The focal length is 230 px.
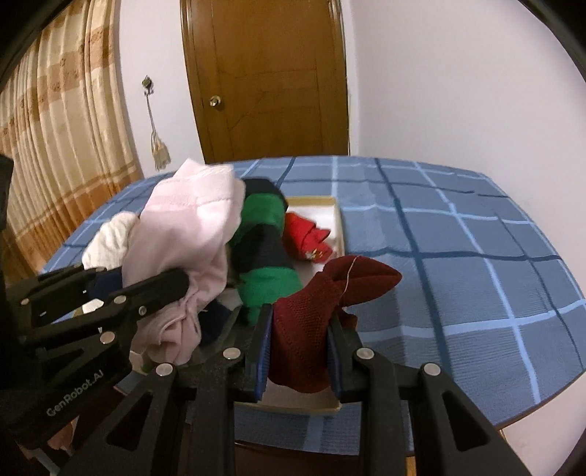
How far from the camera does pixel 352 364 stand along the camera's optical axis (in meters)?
0.074

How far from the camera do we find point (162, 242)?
0.111 m

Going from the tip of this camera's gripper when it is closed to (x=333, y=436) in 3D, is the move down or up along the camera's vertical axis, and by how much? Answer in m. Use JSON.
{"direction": "down", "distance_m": 0.084}

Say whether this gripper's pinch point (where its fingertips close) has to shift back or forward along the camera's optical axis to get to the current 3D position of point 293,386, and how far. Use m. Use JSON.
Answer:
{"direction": "back", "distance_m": 0.033}

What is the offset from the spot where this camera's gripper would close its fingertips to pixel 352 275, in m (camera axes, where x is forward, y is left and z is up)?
(-0.010, -0.030, 0.024)

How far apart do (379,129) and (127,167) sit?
1448 millimetres

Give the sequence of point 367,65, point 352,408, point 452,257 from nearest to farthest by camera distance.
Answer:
1. point 352,408
2. point 452,257
3. point 367,65

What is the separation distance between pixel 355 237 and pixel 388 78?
1.002 meters

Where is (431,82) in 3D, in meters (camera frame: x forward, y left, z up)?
(0.515, -0.482, 0.603)

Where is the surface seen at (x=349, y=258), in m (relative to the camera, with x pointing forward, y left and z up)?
(0.124, -0.030, -0.003)

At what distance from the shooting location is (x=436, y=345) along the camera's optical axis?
14.9 cm

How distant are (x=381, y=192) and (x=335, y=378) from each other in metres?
0.350

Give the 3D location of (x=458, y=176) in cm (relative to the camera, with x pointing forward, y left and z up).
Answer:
(42.2, -39.8, 18.6)

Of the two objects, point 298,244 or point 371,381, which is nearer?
point 371,381

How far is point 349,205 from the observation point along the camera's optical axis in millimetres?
331

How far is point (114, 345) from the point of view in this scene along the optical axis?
0.061 meters

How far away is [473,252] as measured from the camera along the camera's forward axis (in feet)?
0.743

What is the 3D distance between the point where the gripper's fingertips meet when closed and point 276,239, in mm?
66

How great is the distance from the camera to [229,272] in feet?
0.557

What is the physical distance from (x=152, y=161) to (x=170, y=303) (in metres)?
1.403

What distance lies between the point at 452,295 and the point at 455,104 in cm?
67.8

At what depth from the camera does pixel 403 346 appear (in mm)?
154

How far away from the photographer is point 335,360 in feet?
0.253

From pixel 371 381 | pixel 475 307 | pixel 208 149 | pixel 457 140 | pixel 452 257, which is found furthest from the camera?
pixel 208 149

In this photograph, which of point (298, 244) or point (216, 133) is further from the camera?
point (216, 133)

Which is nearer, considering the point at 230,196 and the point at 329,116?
the point at 230,196

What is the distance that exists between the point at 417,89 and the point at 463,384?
95.4 cm
